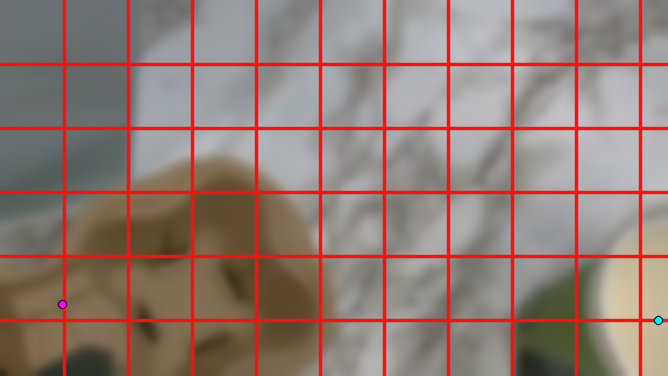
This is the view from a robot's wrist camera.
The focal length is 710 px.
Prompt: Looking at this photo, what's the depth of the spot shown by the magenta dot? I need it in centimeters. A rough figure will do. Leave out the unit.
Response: 28

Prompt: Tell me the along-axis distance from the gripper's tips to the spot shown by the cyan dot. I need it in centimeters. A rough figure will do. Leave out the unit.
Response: 11

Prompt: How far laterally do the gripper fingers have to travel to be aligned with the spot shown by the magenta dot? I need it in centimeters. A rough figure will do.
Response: left: 10

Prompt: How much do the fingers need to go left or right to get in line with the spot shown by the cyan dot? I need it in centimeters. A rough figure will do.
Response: right: 15

